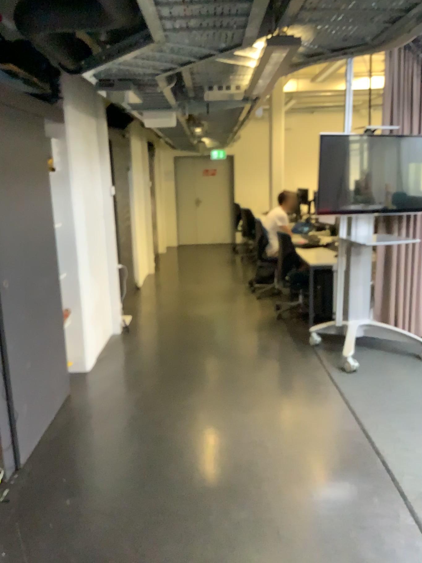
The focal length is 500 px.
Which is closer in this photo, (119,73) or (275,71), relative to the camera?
(119,73)

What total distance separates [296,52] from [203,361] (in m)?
2.66

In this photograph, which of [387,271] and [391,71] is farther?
[387,271]

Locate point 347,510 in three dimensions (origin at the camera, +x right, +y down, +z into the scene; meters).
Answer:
(0.65, 1.09, 2.39)

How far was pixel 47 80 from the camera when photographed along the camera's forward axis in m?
3.09

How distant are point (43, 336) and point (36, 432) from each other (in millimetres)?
577

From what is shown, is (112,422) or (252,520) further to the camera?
(112,422)

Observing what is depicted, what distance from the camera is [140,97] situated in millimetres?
3303

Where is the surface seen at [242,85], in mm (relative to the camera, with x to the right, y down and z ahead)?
(195, -1196, 3031)

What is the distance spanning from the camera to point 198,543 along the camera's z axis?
223 cm

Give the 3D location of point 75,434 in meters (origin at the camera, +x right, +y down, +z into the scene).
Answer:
(-0.85, 0.96, 3.15)

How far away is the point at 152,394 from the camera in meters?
3.68

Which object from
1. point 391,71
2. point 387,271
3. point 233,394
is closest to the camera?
point 233,394

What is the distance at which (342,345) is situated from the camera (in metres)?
4.32

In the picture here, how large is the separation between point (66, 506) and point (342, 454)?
1.51 meters

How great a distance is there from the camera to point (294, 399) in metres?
3.55

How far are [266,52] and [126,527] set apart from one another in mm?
2287

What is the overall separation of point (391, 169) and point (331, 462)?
254 centimetres

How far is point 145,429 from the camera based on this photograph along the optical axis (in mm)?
3183

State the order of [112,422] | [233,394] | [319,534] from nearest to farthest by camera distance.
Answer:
[319,534] < [112,422] < [233,394]

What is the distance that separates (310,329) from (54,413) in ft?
8.16

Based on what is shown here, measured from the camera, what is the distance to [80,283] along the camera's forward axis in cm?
404

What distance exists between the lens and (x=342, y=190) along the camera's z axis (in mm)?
4080
